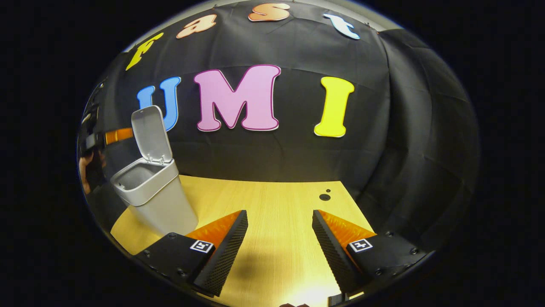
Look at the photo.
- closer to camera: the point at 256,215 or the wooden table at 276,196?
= point at 256,215
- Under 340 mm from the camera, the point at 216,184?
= no
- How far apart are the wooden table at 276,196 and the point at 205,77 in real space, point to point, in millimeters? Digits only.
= 695
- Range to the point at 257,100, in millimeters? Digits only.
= 506
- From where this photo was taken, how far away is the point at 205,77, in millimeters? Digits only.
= 428
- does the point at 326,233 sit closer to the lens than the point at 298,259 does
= yes
